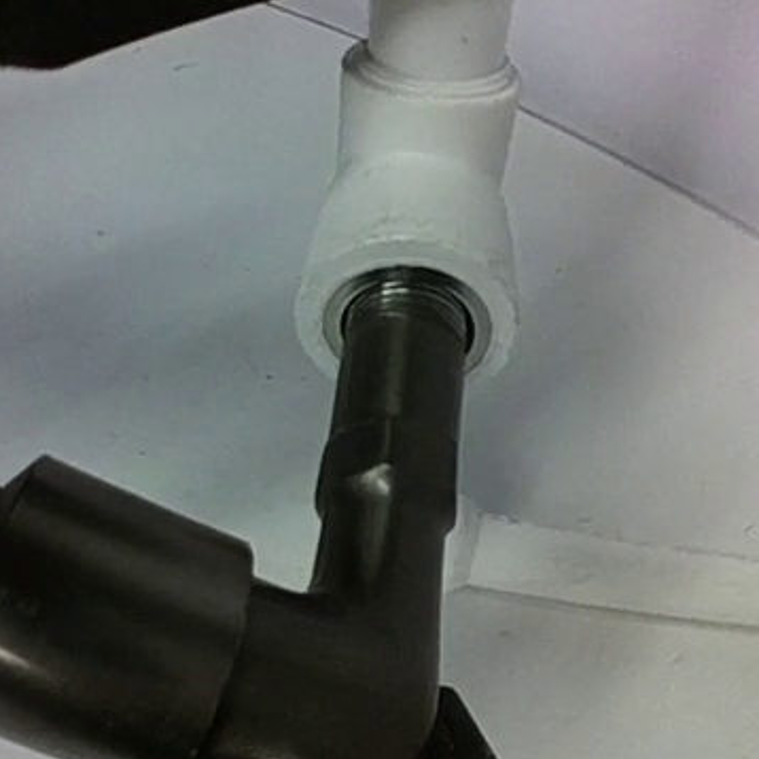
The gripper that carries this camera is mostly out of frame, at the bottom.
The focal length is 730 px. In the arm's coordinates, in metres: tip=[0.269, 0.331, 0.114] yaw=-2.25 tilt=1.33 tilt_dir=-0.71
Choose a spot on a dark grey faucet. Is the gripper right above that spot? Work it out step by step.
Dark grey faucet: pixel (310, 632)
Going straight down, the gripper lands at: (352, 722)
Gap right in the image ≈ -0.007 m
Gap up in the image ≈ 0.001 m
Image right, in the arm's axes = (cos(yaw), sin(yaw)) = (cos(-2.25), sin(-2.25)) = (-0.628, -0.778)
Image up, in the arm's axes = (-sin(yaw), cos(yaw)) = (0.778, -0.628)
Move = gap right * image right + gap up * image up = -0.007 * (-0.628, -0.778) + 0.001 * (0.778, -0.628) = (0.005, 0.005) m
Target = tip + move = (0.269, 0.331) + (0.005, 0.005) = (0.274, 0.336) m
Length of the move = sqrt(0.005^2 + 0.005^2) = 0.007 m
Lined up (within 0.02 m)? 0.007 < 0.02, so yes
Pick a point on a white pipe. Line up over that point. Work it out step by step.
White pipe: pixel (448, 7)
Going straight down, the gripper lands at: (352, 722)
Gap right in the image ≈ 0.009 m
Gap up in the image ≈ 0.083 m
Image right, in the arm's axes = (cos(yaw), sin(yaw)) = (cos(-2.25), sin(-2.25)) = (-0.628, -0.778)
Image up, in the arm's axes = (-sin(yaw), cos(yaw)) = (0.778, -0.628)
Move = gap right * image right + gap up * image up = 0.009 * (-0.628, -0.778) + 0.083 * (0.778, -0.628) = (0.059, -0.059) m
Target = tip + move = (0.269, 0.331) + (0.059, -0.059) = (0.328, 0.272) m
Length of the move = sqrt(0.059^2 + (-0.059)^2) = 0.083 m
Already lined up (within 0.02 m)? 0.083 >= 0.02, so no
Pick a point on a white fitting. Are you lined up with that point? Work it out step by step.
White fitting: pixel (416, 208)
Going straight down, the gripper lands at: (352, 722)
Gap right in the image ≈ 0.007 m
Gap up in the image ≈ 0.069 m
Image right, in the arm's axes = (cos(yaw), sin(yaw)) = (cos(-2.25), sin(-2.25)) = (-0.628, -0.778)
Image up, in the arm's axes = (-sin(yaw), cos(yaw)) = (0.778, -0.628)
Move = gap right * image right + gap up * image up = 0.007 * (-0.628, -0.778) + 0.069 * (0.778, -0.628) = (0.049, -0.049) m
Target = tip + move = (0.269, 0.331) + (0.049, -0.049) = (0.318, 0.282) m
Length of the move = sqrt(0.049^2 + (-0.049)^2) = 0.069 m
Lined up (within 0.02 m)? 0.069 >= 0.02, so no
